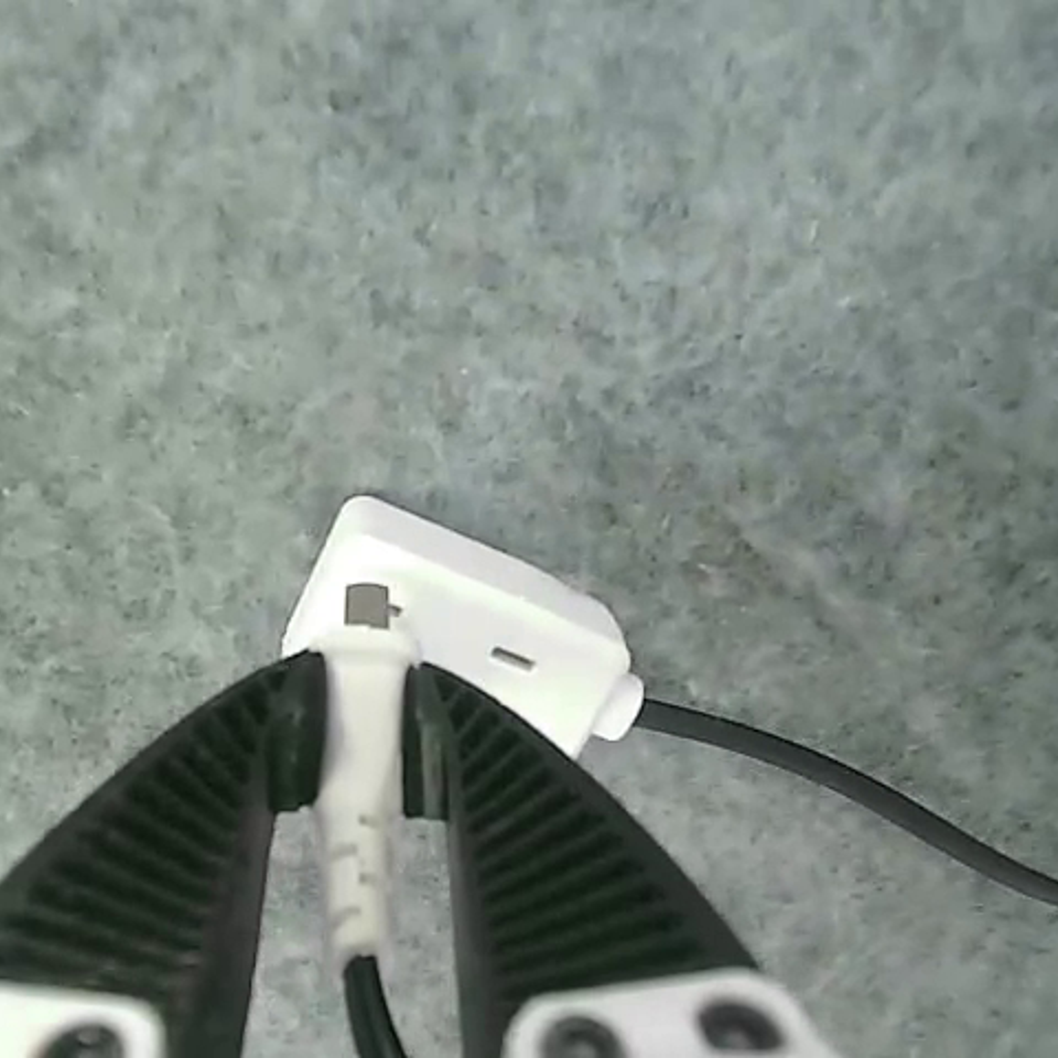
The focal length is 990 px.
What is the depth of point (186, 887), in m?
0.09
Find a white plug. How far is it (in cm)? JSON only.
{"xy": [353, 847], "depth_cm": 11.9}
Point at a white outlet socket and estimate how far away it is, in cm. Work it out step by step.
Position in the image: (481, 620)
Edge pixels: (313, 570), (642, 686)
Span in the image = √((642 − 313)² + (686 − 570)²) = 349 px
Real span ≈ 5.7 cm
Distance from the camera = focal length × real span ÷ span in the image = 990 × 5.7 ÷ 349 = 16.2 cm
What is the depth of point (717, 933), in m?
0.08
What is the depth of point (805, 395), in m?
0.16
